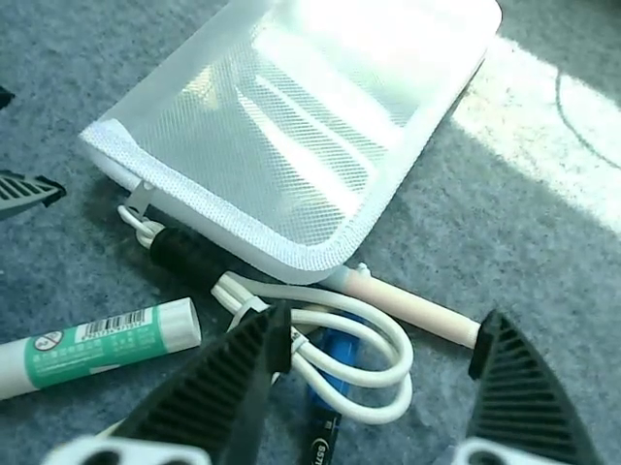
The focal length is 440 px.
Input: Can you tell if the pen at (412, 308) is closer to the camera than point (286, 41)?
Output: yep
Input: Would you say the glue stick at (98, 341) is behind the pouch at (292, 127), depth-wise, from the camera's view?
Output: nope
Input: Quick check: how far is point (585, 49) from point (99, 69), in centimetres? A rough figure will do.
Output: 29 centimetres
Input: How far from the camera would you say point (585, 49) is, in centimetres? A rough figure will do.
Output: 28 centimetres
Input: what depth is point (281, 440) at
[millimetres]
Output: 170 millimetres
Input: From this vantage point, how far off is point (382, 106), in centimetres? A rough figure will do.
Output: 24 centimetres
